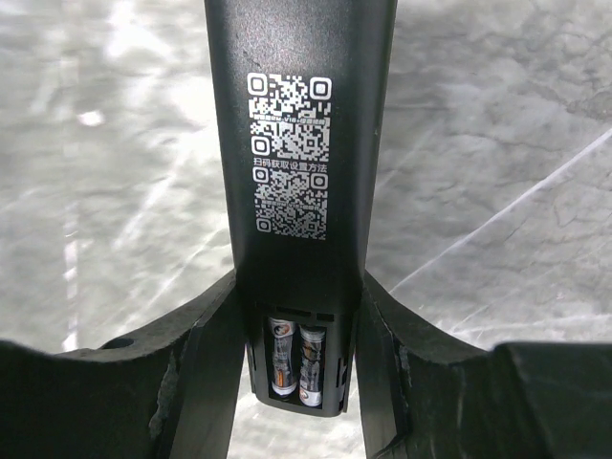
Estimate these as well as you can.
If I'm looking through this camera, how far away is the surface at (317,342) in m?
0.125
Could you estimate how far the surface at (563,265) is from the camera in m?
0.148
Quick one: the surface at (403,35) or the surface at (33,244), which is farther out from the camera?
surface at (33,244)
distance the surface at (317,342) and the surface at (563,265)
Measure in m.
0.104
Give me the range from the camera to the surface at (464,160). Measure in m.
0.134
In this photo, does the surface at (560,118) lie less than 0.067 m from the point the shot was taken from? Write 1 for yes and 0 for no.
0
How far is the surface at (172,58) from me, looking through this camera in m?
0.130
